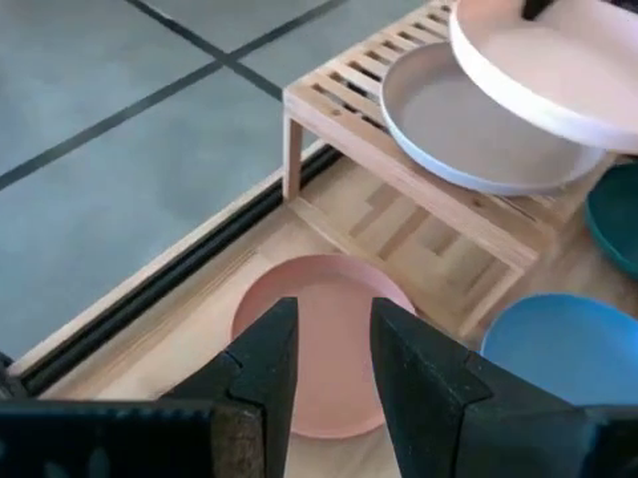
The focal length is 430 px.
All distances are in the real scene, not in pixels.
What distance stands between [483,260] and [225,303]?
0.297m

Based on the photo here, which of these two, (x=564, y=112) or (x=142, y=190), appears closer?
(x=564, y=112)

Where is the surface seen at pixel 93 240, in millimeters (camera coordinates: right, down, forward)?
(-799, 7, 1485)

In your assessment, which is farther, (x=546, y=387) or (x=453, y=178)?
(x=546, y=387)

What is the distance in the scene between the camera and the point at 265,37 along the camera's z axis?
231.6 cm

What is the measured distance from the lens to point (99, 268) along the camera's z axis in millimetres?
1419

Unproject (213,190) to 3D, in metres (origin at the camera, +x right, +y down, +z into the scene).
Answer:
(-0.410, -0.188, 1.653)

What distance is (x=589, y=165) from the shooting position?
1.070 ft

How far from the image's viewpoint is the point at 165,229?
1532mm

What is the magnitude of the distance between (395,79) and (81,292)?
4.377ft

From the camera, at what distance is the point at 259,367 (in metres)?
0.068

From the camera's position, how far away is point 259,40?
2296mm

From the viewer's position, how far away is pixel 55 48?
213.6 centimetres

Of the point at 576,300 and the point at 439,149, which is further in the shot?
the point at 576,300

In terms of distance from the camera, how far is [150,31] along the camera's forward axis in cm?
227.9

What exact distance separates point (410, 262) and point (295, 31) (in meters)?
2.228

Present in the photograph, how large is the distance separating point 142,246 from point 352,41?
1612 millimetres

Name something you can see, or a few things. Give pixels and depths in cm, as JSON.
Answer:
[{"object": "grey-beige plate", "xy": [477, 126], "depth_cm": 36.7}, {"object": "shelf", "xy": [338, 100], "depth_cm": 38.9}]
